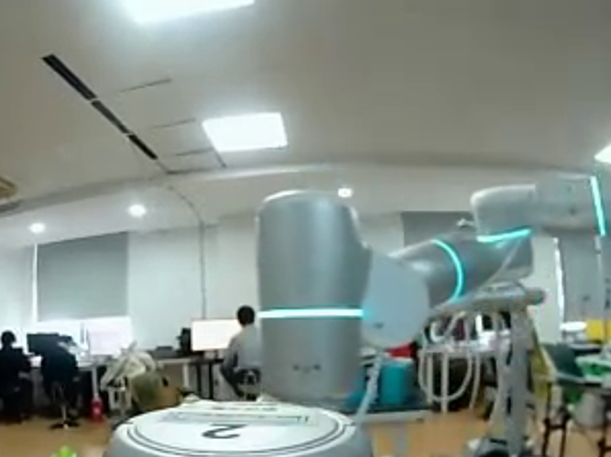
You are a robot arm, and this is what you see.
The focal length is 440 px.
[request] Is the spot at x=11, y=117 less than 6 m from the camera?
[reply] yes
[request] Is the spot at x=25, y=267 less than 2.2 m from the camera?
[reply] no
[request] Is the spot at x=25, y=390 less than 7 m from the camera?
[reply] yes
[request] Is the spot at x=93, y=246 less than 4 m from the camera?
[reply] no
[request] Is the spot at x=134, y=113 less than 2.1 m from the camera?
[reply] no
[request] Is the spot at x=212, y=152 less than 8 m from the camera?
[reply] yes
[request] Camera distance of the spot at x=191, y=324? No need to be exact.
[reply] Its depth is about 4.8 m.
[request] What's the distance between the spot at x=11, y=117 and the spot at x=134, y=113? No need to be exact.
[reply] ~0.9 m
